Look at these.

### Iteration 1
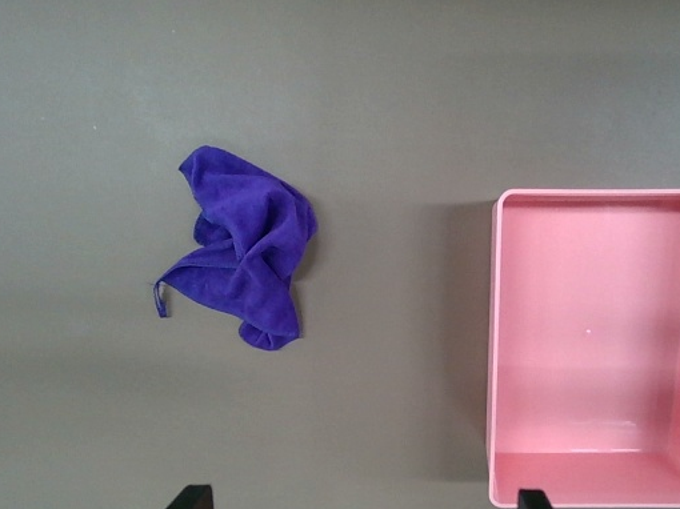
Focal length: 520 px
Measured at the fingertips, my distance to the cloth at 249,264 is 0.421 metres.

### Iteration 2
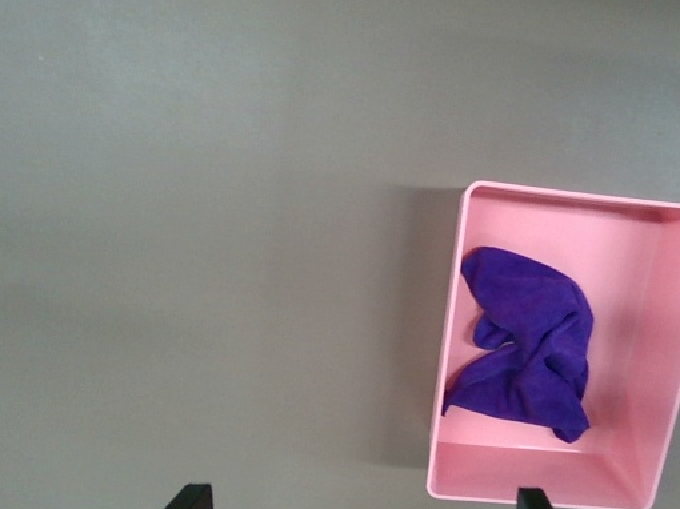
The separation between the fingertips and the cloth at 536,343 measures 0.408 metres.
